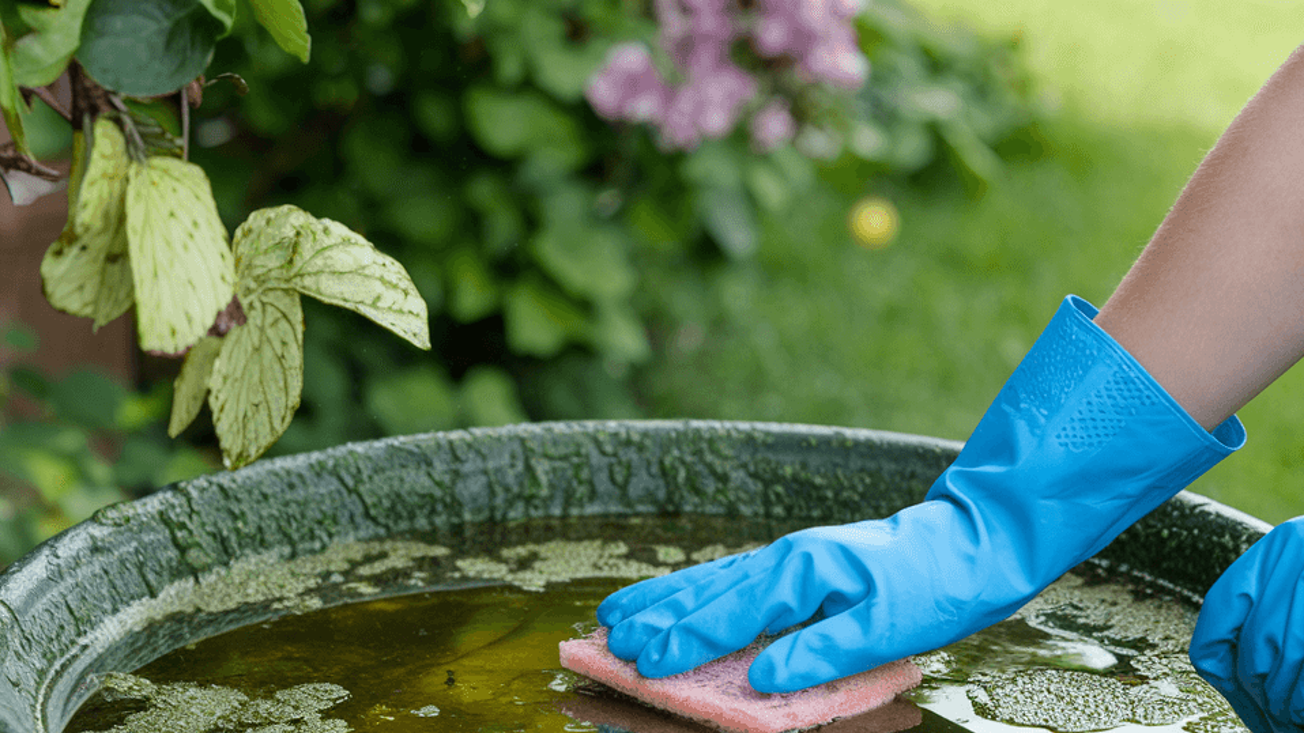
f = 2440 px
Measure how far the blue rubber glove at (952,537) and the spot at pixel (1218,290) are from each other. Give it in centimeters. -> 14.2 centimeters
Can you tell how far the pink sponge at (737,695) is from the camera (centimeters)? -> 92.1 centimeters
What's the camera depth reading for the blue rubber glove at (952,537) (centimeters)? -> 96.6 centimeters
